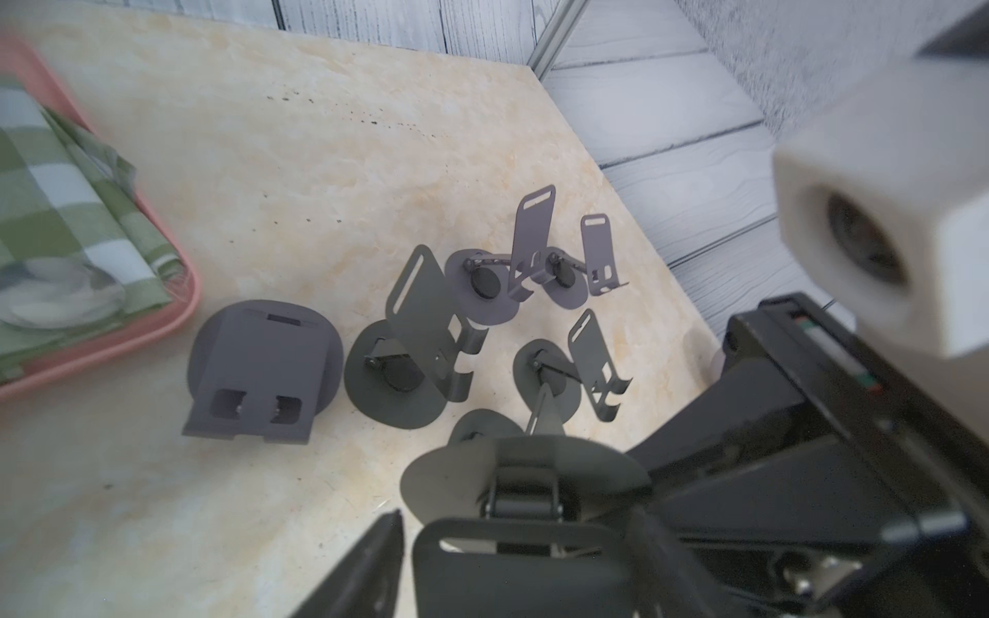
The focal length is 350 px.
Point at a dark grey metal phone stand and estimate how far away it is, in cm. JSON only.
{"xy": [403, 380], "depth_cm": 26.5}
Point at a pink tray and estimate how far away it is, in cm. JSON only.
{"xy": [108, 342], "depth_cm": 18.4}
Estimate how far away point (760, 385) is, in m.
0.10
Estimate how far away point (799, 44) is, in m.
0.46
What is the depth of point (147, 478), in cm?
17.5
